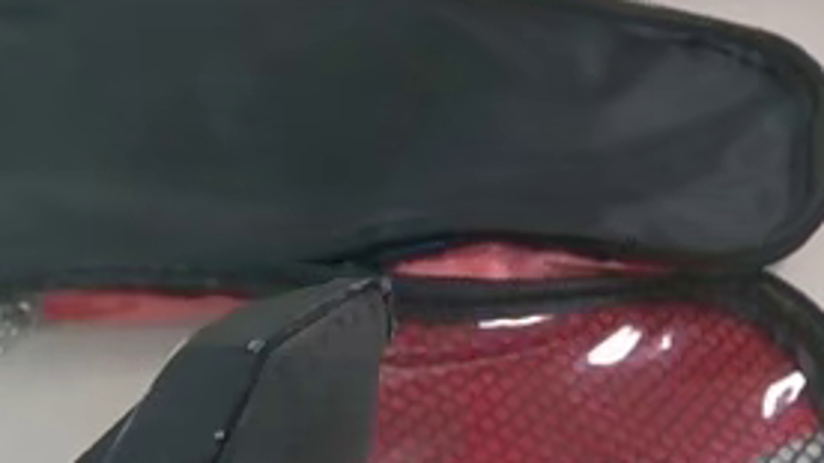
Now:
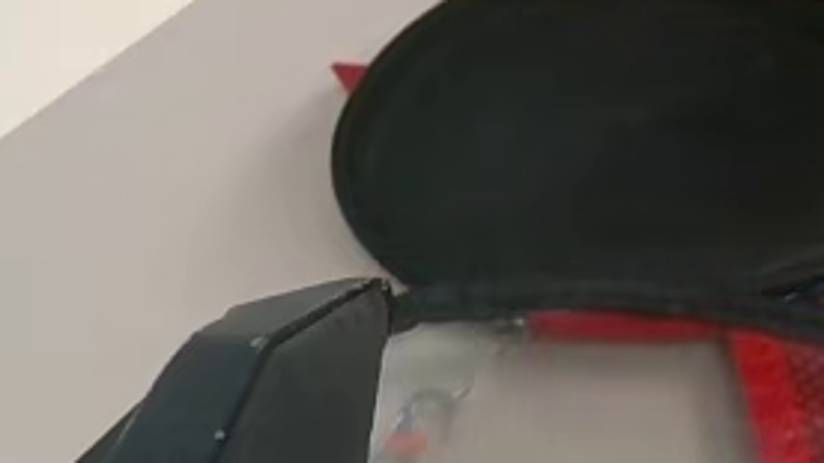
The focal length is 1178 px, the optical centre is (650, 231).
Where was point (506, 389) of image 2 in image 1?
[10, 386]
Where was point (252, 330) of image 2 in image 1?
on the gripper
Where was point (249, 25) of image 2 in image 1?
out of view
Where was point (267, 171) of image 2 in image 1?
out of view
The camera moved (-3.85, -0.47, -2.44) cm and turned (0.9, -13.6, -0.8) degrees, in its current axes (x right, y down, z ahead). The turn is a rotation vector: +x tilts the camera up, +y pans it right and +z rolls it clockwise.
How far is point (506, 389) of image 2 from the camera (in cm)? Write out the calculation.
In image 1: (10, 386)
Lens distortion: small
Without the rotation = (10, 386) rotated by (-0.9, 13.6, 0.8) degrees = (333, 384)
Parallax in x = 333 - 506 = -173 px
Pixels from centre = 333 - 650 = -317 px
Depth = (focal length · move right - pixels from centre · move ahead) / parallax = (1178 · (-3.85) - (-317) · (-2.44)) / (-173) = (-4535.3 - 773.48) / (-173) = -5308.78 / (-173) = 30.7 cm
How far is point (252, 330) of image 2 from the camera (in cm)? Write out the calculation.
In image 1: it moves with the camera, so can't triangulate
Estimated depth ≈ 8.0 cm
